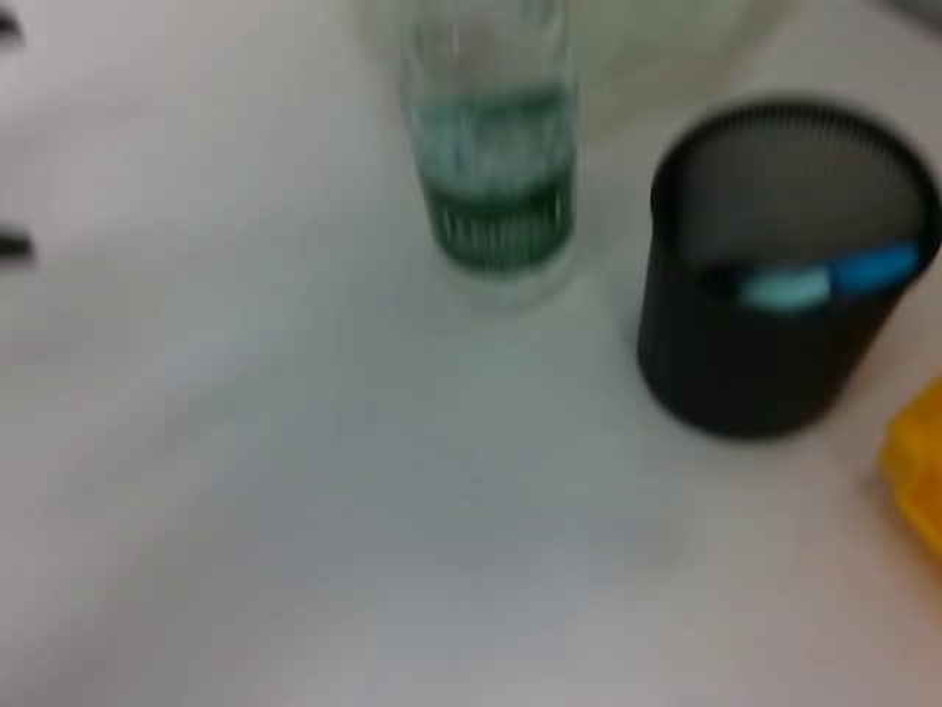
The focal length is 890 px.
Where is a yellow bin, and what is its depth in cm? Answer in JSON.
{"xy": [920, 458], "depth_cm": 27.0}
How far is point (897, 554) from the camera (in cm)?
31.0
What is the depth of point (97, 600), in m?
0.33
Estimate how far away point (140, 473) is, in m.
0.35
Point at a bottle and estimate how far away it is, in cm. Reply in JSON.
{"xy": [493, 164], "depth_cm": 29.8}
